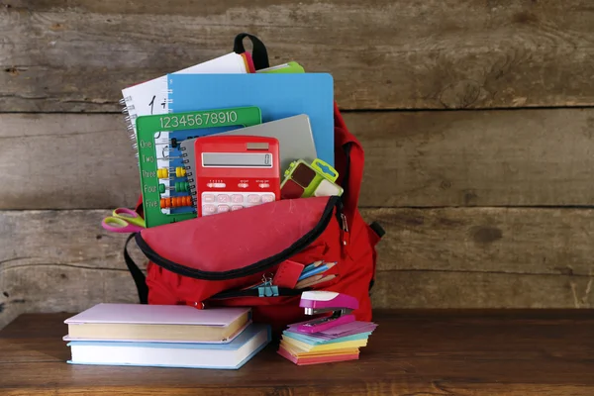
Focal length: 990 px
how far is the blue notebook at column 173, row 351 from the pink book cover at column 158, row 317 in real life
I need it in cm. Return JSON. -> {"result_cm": 4.8}
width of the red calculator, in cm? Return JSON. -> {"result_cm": 10.4}
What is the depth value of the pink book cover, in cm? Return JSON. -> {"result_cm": 115.4}
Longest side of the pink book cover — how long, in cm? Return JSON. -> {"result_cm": 21.5}
